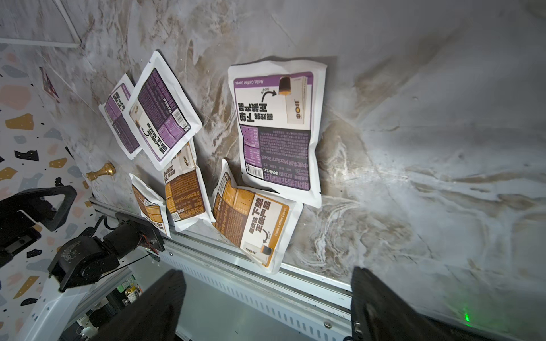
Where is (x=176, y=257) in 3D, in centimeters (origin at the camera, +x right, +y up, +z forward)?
(-21.2, -18.8, 43.5)

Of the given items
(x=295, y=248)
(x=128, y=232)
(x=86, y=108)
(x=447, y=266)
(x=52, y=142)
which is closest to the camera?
(x=447, y=266)

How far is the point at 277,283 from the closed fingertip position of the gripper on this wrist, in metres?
0.219

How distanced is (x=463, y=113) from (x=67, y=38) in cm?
52.7

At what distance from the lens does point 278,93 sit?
0.161 m

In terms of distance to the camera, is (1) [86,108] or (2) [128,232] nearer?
(1) [86,108]

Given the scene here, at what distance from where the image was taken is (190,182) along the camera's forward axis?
253mm

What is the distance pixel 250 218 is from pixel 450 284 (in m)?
0.185

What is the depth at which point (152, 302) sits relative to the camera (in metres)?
0.072

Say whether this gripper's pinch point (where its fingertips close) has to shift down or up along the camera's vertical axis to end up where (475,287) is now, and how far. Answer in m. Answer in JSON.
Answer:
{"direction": "down", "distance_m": 0.036}

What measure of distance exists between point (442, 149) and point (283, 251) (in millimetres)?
172

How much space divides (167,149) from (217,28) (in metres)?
0.162

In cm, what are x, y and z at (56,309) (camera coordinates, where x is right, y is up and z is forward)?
(-41.0, -25.2, 36.8)

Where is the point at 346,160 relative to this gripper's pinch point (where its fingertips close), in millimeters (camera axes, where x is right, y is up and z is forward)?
(66, 58, 69)

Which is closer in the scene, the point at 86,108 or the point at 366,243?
the point at 366,243

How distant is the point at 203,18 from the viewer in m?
0.180

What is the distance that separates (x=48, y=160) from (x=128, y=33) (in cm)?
59.7

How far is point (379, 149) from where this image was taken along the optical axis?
147 millimetres

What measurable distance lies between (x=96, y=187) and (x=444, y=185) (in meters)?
0.757

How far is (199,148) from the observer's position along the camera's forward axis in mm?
256

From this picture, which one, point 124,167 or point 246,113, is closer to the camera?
point 246,113

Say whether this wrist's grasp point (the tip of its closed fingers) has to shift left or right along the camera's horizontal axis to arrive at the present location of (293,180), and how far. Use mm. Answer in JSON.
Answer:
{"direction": "right", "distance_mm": 23}

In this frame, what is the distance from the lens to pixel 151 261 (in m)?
0.547

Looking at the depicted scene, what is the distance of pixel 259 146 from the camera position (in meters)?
0.192

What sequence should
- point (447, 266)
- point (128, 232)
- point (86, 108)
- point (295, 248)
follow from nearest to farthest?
1. point (447, 266)
2. point (295, 248)
3. point (86, 108)
4. point (128, 232)

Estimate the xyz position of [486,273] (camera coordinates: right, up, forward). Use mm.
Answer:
(163, -73, 142)

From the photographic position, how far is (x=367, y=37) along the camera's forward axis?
125 mm
